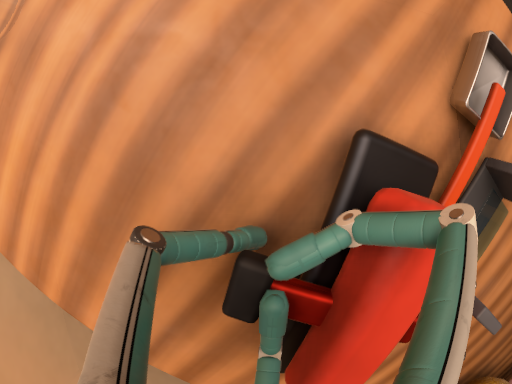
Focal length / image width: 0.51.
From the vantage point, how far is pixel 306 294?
0.443 ft

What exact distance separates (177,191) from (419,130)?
17.5cm

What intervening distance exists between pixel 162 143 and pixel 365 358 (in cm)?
18.3

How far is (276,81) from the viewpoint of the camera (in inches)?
5.95

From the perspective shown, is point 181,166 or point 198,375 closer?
point 181,166

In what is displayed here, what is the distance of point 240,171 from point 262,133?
28mm

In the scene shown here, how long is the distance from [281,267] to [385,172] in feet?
0.279

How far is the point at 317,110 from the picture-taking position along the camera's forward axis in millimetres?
156

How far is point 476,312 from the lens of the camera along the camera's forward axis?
0.357 ft

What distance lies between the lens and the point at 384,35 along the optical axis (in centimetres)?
14.1

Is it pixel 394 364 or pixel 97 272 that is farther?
pixel 394 364

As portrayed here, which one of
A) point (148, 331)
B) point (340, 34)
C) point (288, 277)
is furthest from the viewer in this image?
point (340, 34)

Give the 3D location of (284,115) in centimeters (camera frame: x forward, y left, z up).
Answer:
(15.7, -1.8, 4.7)

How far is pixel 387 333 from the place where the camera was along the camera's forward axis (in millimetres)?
118

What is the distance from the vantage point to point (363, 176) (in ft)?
0.461

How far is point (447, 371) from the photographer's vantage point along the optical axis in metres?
0.033

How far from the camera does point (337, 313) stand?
4.99 inches

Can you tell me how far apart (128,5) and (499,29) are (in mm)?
310

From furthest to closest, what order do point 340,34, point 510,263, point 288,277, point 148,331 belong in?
point 510,263
point 340,34
point 288,277
point 148,331

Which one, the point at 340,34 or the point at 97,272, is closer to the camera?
the point at 340,34

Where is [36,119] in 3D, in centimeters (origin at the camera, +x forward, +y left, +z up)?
(15.2, 17.5, 5.8)

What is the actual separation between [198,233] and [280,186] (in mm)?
70

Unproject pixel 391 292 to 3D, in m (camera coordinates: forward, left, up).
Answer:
(0.106, -0.064, -0.047)
